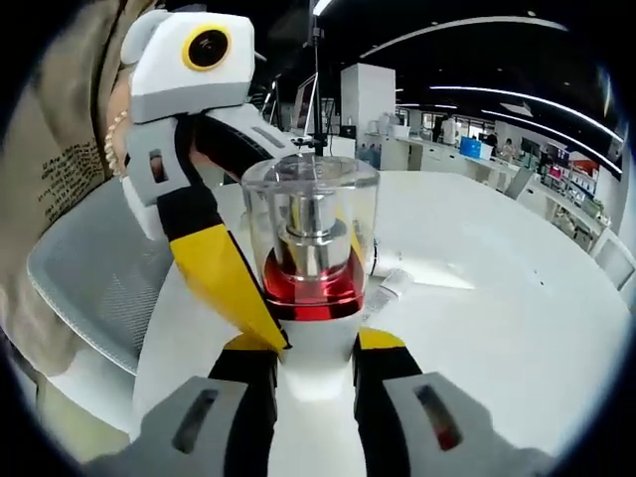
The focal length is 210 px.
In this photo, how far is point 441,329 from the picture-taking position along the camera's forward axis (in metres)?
0.18

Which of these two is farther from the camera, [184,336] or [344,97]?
[344,97]

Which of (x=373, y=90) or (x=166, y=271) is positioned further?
(x=373, y=90)

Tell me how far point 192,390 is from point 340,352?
2.58 inches

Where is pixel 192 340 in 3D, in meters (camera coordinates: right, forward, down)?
(-0.128, 0.170, 0.106)

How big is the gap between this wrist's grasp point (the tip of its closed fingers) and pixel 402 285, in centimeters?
11.7

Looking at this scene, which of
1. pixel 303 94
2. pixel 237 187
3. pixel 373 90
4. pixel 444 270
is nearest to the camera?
pixel 444 270

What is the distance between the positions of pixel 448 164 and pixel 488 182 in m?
0.68

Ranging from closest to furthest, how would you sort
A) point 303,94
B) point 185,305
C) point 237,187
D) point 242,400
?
point 242,400
point 185,305
point 237,187
point 303,94

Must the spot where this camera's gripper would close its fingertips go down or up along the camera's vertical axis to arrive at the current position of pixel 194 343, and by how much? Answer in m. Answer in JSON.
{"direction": "down", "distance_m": 0.052}

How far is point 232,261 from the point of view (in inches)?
2.70

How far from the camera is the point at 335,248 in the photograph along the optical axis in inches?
2.47

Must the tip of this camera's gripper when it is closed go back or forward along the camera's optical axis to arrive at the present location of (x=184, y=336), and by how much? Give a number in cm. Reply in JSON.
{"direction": "forward", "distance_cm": 4.5}

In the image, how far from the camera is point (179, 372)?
5.32 inches

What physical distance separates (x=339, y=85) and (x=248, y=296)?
5423 millimetres

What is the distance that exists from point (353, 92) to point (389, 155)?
1730mm

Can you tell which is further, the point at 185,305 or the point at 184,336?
the point at 185,305

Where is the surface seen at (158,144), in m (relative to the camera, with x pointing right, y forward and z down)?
(-0.077, 0.073, -0.046)

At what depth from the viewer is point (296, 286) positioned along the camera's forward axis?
0.224ft

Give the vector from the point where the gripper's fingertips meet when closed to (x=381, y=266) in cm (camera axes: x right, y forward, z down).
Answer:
(6.7, 11.5, -2.1)

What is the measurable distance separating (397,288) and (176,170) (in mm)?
211

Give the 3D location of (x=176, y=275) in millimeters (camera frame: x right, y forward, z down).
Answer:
(-206, 256, 55)

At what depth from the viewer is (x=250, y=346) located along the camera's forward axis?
84 millimetres

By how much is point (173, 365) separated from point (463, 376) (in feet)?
0.91

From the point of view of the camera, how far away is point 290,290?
0.07m

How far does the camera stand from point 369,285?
24.4 centimetres

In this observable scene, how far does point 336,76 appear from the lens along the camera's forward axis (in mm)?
3905
